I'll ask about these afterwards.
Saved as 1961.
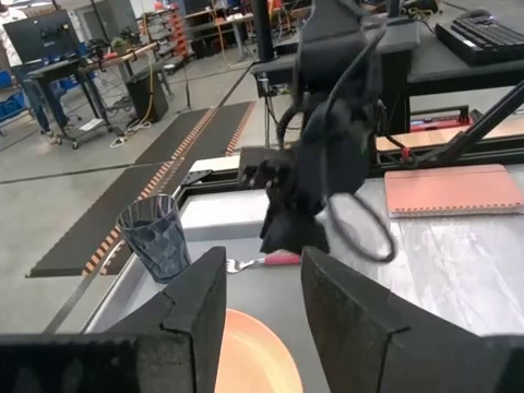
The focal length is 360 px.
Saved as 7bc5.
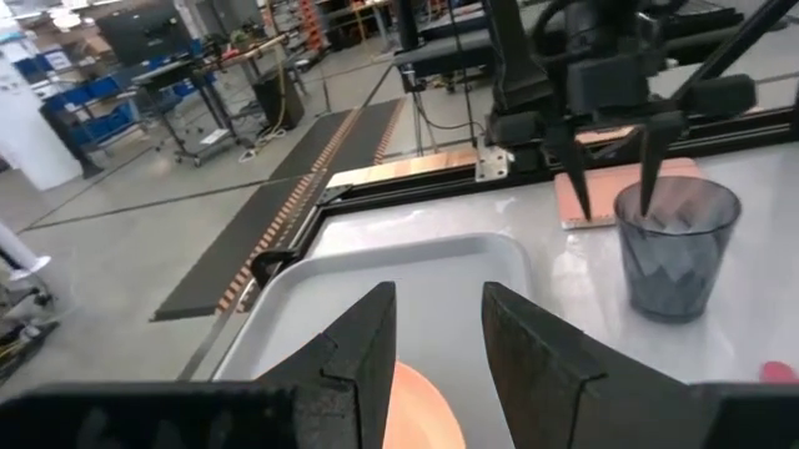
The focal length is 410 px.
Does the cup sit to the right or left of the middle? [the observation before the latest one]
left

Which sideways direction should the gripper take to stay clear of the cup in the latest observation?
left

